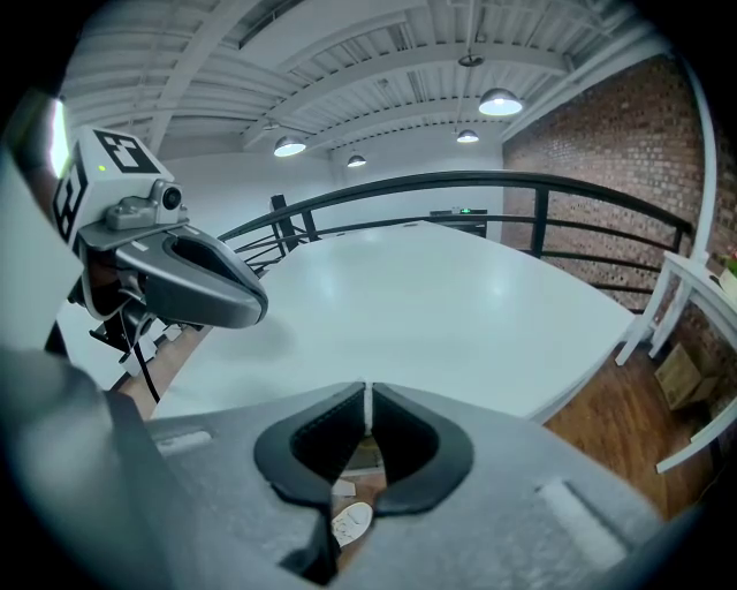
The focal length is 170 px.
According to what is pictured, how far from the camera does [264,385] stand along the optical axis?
13.8cm

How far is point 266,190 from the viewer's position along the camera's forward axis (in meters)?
3.249

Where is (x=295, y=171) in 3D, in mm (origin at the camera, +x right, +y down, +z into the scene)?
(-1989, -3338, 3861)

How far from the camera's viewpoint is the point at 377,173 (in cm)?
491.8

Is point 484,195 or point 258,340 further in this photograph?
point 484,195

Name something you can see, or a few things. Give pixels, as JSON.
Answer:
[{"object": "black railing", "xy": [495, 186]}]

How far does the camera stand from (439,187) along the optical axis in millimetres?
767

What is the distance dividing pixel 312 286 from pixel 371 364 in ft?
0.722

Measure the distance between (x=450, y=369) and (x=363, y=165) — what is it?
6412mm

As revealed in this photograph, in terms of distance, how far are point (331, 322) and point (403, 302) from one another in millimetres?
94

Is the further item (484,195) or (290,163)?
(484,195)

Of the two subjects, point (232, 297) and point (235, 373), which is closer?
point (232, 297)

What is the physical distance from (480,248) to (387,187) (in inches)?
28.30

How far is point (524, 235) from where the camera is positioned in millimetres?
3393

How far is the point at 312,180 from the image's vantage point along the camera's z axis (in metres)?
4.499

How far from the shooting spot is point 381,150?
14.643 feet

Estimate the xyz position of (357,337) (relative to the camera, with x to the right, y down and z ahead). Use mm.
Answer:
(-13, 43, 180)

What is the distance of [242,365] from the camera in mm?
163
